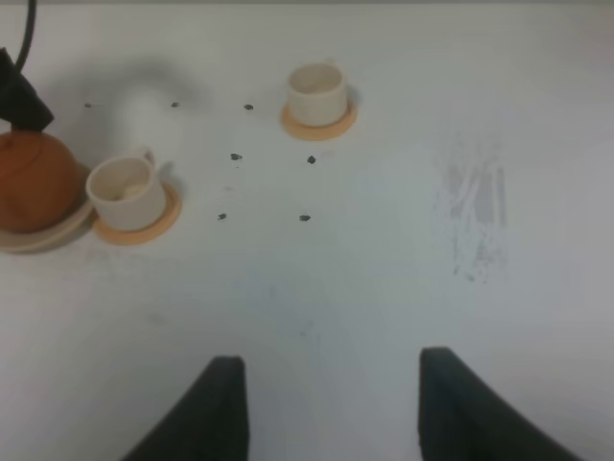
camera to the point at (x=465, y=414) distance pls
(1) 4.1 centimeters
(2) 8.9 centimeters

(2) 8.9 centimeters

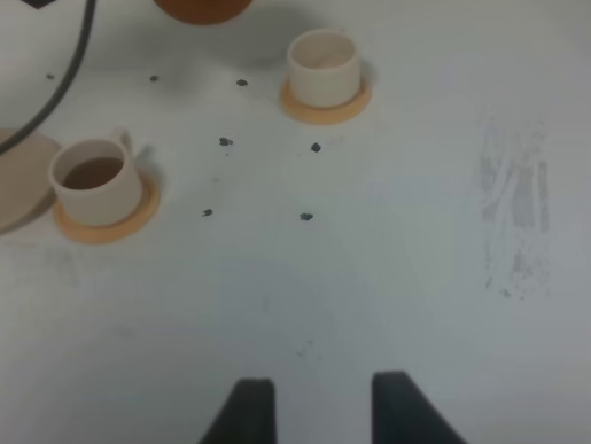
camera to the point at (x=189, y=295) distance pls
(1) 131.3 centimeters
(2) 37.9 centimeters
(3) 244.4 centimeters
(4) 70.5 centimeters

(2) 37.9 centimeters

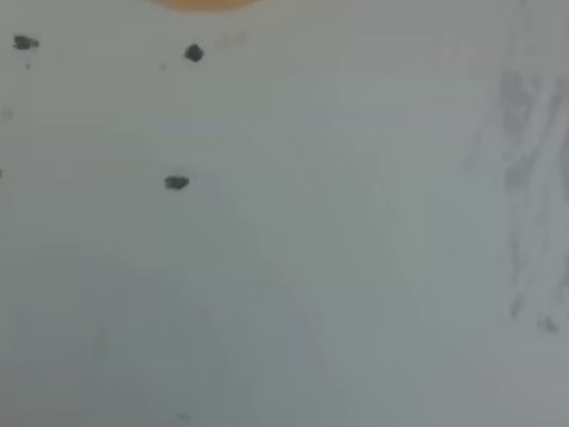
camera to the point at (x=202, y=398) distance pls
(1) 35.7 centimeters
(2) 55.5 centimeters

(1) 35.7 centimeters

